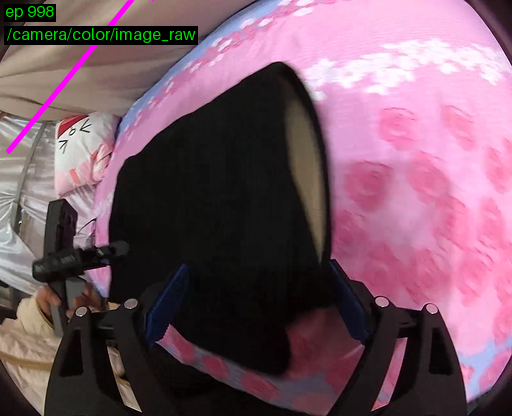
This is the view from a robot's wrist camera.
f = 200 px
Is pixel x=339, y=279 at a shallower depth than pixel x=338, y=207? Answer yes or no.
yes
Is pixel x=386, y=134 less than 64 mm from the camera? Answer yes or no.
no
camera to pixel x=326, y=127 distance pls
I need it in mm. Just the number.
150
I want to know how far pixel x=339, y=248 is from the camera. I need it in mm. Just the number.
123
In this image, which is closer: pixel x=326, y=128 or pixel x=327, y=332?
pixel x=327, y=332
